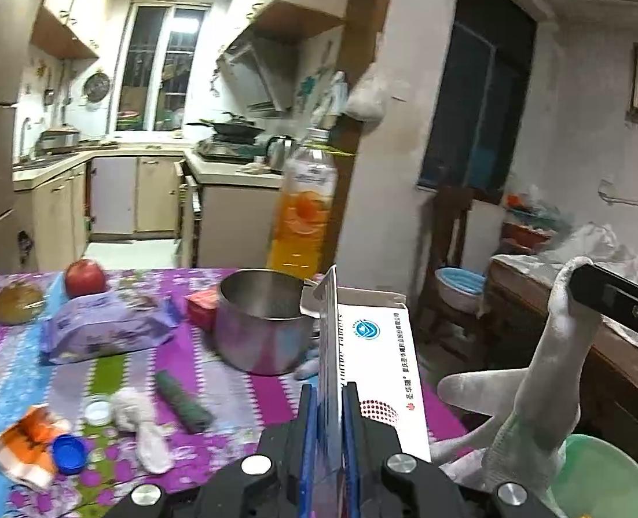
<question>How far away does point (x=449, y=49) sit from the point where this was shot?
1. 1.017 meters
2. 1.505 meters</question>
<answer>2. 1.505 meters</answer>
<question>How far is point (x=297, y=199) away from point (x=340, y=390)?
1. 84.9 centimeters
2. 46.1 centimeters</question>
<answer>2. 46.1 centimeters</answer>
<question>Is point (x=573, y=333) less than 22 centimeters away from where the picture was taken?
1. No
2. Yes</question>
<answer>2. Yes</answer>
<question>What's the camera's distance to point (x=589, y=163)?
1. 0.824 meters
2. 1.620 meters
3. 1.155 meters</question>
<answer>2. 1.620 meters</answer>
